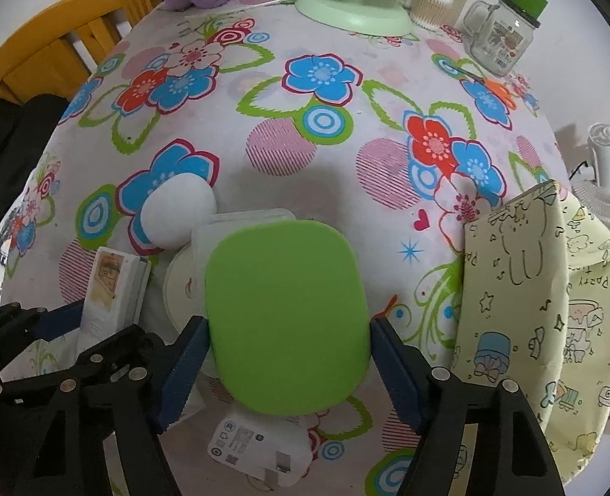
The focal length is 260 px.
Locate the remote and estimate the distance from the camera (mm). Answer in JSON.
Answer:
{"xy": [115, 289], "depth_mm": 127}

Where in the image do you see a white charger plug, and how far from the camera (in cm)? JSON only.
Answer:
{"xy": [258, 446], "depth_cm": 9.2}

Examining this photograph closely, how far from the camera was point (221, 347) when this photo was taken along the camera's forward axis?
106 mm

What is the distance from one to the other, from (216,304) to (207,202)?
0.075 metres

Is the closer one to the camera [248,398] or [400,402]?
[400,402]

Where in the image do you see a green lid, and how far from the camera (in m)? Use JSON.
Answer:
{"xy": [286, 323], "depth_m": 0.110}

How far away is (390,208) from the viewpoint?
0.183m

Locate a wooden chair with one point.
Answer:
(49, 55)

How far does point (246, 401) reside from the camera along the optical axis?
0.334 feet

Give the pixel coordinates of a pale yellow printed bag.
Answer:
(546, 323)

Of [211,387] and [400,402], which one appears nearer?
[400,402]

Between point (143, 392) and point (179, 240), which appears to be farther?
point (179, 240)

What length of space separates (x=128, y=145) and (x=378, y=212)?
21.9 cm

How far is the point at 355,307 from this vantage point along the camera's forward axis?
11.5cm

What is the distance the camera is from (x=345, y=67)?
22.0 centimetres

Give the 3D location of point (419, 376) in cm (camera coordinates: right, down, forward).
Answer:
(3.8, 4.1, 7.2)

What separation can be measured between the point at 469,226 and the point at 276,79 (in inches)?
8.32

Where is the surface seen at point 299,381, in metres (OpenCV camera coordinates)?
(-0.002, 0.059, 0.105)

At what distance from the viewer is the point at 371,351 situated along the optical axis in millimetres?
111

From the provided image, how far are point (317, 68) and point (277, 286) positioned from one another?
224mm

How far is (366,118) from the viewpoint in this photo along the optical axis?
20.2 cm

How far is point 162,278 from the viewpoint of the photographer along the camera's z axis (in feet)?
0.520
